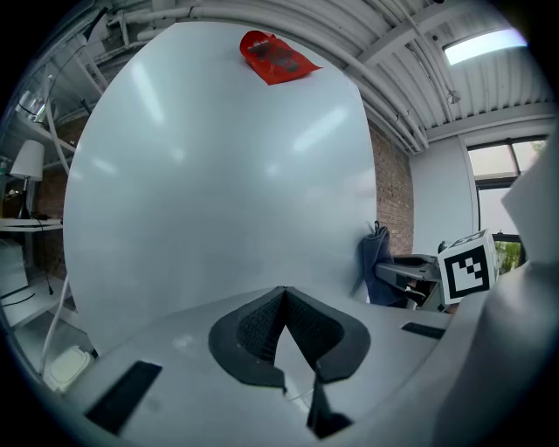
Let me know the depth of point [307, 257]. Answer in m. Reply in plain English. In this image, the depth of point [307, 257] is roughly 0.169 meters.
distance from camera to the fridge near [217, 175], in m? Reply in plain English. The camera is separated from the fridge near [217, 175] by 0.123 meters.
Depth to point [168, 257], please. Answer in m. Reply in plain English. Point [168, 257] sits 0.104 meters from the camera.
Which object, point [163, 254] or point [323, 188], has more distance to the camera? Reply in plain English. Of point [163, 254] and point [323, 188], the one farther from the camera is point [323, 188].
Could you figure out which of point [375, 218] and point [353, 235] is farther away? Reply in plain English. When point [375, 218] and point [353, 235] are compared by camera distance, the farther is point [375, 218].
